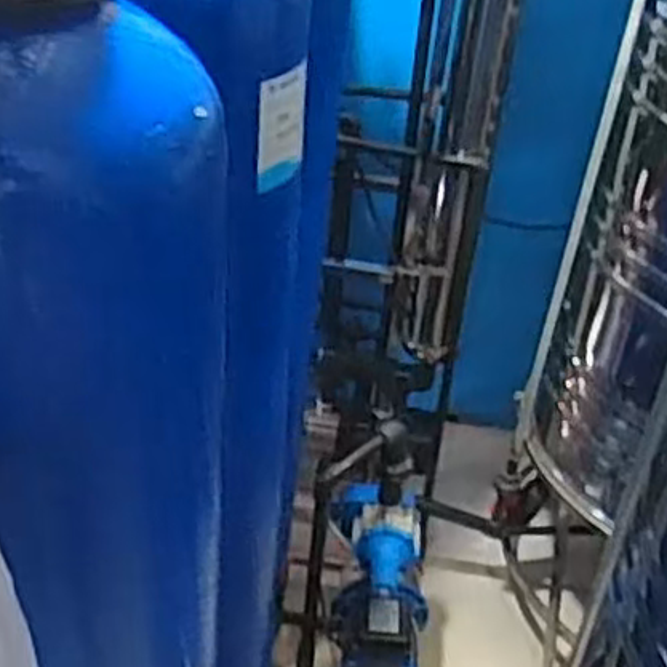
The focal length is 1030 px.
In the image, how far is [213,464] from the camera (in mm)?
793

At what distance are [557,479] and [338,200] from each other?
2.304ft

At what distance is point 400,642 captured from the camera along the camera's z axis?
1.800m

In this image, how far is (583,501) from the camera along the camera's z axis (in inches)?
77.15

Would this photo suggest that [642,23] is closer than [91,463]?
No

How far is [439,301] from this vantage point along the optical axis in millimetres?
2079

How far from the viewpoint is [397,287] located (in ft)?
6.817

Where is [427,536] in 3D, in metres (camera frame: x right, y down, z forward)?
(0.222, 0.484, 2.406)

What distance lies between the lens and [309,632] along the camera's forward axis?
76.76 inches

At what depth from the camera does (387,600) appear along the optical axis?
5.934ft

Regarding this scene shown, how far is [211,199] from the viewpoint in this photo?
0.673 meters

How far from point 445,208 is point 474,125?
171 mm

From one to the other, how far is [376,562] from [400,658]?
0.574ft

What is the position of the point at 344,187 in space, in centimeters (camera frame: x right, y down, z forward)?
(2.1, -28.5, 208.4)

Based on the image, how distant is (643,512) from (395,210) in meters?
1.109

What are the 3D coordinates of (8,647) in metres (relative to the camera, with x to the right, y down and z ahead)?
(-0.176, 0.170, 0.540)

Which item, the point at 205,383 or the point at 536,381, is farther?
the point at 536,381

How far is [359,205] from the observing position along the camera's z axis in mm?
2103

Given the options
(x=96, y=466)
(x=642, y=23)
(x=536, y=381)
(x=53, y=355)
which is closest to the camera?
(x=53, y=355)

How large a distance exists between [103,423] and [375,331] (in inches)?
63.52

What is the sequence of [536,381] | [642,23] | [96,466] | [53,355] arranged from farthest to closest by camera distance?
[536,381], [642,23], [96,466], [53,355]

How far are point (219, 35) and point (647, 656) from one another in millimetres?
732
